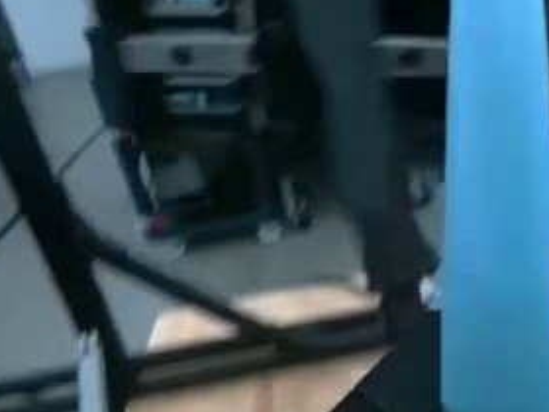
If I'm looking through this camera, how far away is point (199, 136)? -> Approximately 19.6 centimetres
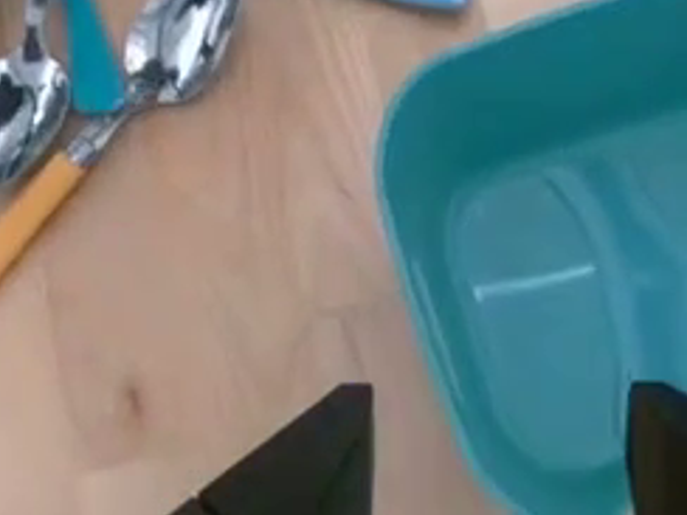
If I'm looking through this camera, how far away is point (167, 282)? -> Approximately 34.6 centimetres
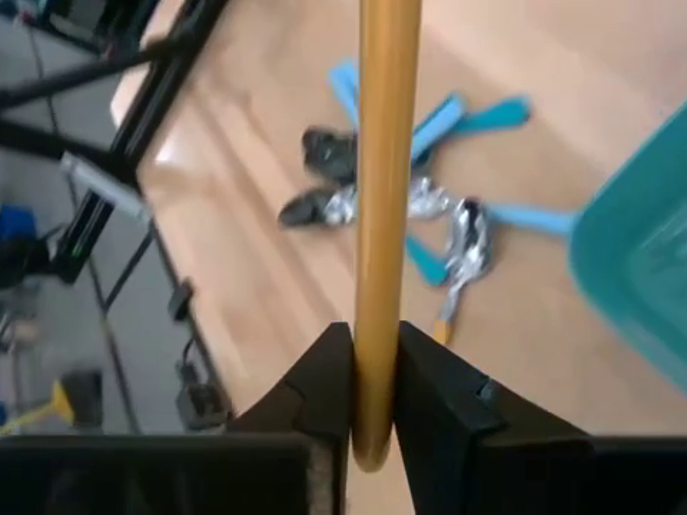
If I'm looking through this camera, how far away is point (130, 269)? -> Approximately 245.3 centimetres
